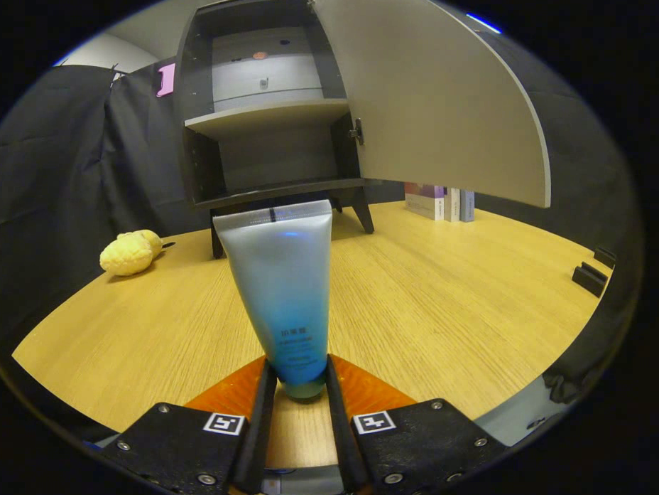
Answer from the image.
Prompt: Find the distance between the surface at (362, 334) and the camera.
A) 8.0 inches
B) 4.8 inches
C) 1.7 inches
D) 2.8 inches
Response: A)

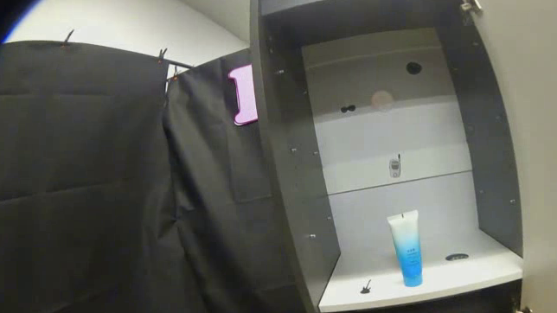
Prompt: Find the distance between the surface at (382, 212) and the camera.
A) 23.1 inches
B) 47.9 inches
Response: A)

